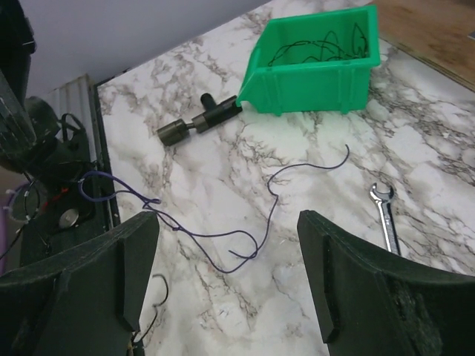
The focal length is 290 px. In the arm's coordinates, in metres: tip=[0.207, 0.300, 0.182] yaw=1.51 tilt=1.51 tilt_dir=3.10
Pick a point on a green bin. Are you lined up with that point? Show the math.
Green bin: pixel (319, 67)
Spot straight below the gripper: (274, 300)
Offset right in the picture ≈ 0.083 m
Offset up in the picture ≈ 0.226 m
Picture right, in the arm's axes = (cos(yaw), sin(yaw)) = (cos(1.51), sin(1.51)) = (0.061, 0.998)
Picture up, in the arm's axes = (-sin(yaw), cos(yaw)) = (-0.998, 0.061)
Move = offset right * picture right + offset up * picture up = 0.083 * (0.061, 0.998) + 0.226 * (-0.998, 0.061) = (-0.220, 0.097) m
Target = tip + move = (0.207, 0.300) + (-0.220, 0.097) = (-0.013, 0.397) m
Distance to move = sqrt((-0.220)^2 + 0.097^2) = 0.240 m
Lined up (within 0.02 m)? 0.240 >= 0.02, so no
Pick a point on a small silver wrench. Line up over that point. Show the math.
Small silver wrench: pixel (381, 199)
Spot straight below the gripper: (274, 300)
Offset right in the picture ≈ 0.124 m
Offset up in the picture ≈ 0.091 m
Picture right, in the arm's axes = (cos(yaw), sin(yaw)) = (cos(1.51), sin(1.51)) = (0.061, 0.998)
Picture up, in the arm's axes = (-sin(yaw), cos(yaw)) = (-0.998, 0.061)
Move = offset right * picture right + offset up * picture up = 0.124 * (0.061, 0.998) + 0.091 * (-0.998, 0.061) = (-0.083, 0.129) m
Target = tip + move = (0.207, 0.300) + (-0.083, 0.129) = (0.124, 0.429) m
Distance to move = sqrt((-0.083)^2 + 0.129^2) = 0.153 m
Lined up before moving (within 0.02 m)? 0.153 >= 0.02, so no
